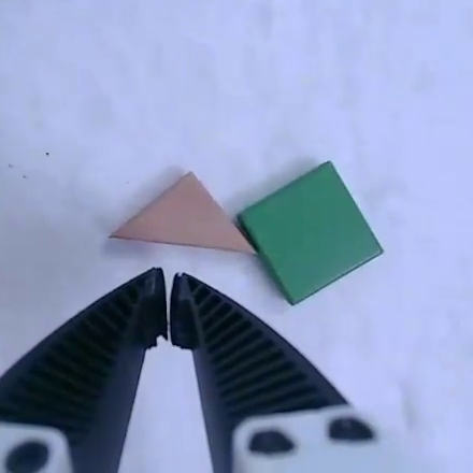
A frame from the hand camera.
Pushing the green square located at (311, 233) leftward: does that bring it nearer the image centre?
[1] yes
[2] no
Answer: [1] yes
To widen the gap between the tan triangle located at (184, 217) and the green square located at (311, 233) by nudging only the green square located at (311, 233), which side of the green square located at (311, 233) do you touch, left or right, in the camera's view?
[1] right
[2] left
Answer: [2] left
